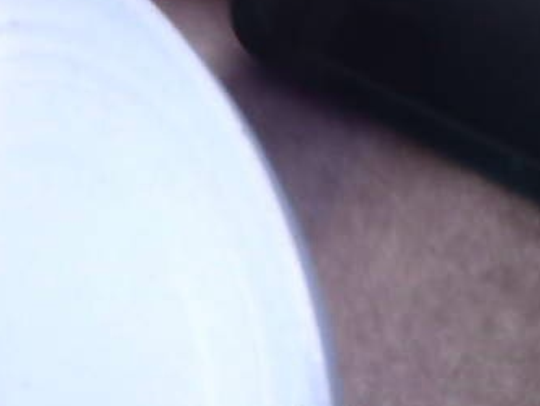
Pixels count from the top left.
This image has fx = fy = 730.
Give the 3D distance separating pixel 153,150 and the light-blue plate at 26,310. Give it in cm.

Roughly 5.5 centimetres in a straight line.

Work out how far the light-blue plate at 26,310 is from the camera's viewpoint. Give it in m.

Approximately 0.173 metres.

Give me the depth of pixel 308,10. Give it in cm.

Estimated at 27.7 centimetres.

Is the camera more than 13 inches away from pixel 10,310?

No

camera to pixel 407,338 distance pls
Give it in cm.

Around 24.2 centimetres.

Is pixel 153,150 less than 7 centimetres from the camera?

No

